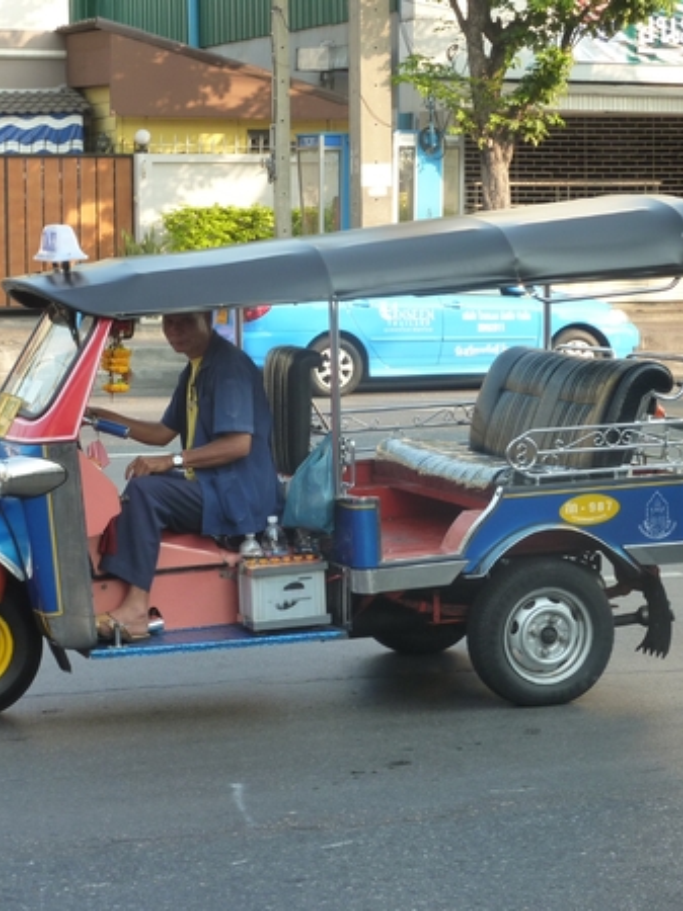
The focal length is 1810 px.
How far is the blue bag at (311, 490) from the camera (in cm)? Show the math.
Endpoints: (327, 434), (319, 533)
True size ≈ 38.9 cm
Apparent size = √((327 - 319)² + (533 - 434)²) = 99 px
Depth = focal length × true size / apparent size = 1810 × 38.9 / 99 = 711.2 cm
